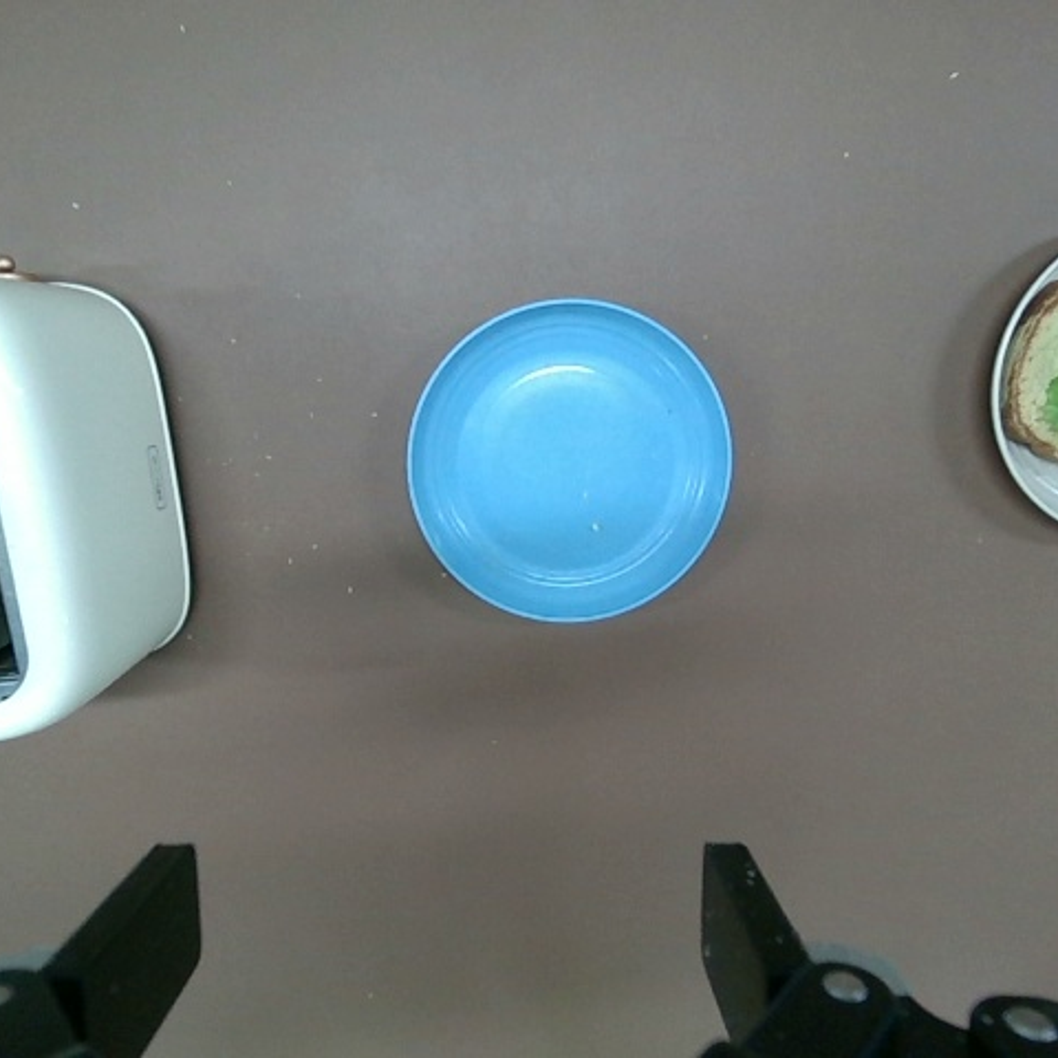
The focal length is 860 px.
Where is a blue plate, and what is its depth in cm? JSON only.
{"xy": [571, 452], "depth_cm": 53.6}
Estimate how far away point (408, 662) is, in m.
0.570
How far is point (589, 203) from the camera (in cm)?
51.3
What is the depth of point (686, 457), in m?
0.533
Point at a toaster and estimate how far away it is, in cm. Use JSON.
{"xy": [3, 391], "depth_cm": 37.5}
